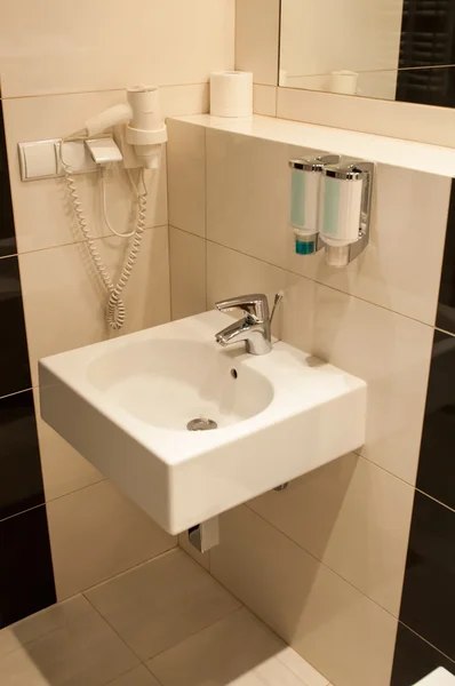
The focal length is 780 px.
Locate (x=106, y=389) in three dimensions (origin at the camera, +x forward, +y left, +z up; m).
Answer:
(1.66, 0.26, -0.10)

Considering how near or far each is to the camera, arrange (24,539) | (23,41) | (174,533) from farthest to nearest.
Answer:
1. (24,539)
2. (23,41)
3. (174,533)

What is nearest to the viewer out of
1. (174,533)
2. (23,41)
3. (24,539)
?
(174,533)

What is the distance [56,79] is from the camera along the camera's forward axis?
170cm

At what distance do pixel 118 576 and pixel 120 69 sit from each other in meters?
1.37

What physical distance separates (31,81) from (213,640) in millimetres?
1419

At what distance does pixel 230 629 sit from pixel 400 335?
1.01 metres

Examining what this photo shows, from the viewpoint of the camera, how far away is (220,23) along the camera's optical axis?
1.91 m

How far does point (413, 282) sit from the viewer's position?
4.56 feet

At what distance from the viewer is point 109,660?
1941 millimetres

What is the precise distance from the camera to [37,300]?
1.83 m

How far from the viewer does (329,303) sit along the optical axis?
1.58m

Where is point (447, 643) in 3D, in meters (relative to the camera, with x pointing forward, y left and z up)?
(1.54, -0.43, -0.59)

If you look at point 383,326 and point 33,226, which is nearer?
point 383,326

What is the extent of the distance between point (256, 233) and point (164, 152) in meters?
0.38

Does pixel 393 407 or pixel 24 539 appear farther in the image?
pixel 24 539

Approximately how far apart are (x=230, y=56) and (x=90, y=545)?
1.35 m

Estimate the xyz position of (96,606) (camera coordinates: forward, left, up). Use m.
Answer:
(2.12, 0.36, -0.72)

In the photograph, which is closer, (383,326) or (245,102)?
(383,326)

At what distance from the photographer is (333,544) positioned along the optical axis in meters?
1.75

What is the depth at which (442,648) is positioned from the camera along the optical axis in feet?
5.08

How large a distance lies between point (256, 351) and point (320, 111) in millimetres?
585

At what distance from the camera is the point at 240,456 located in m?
1.37
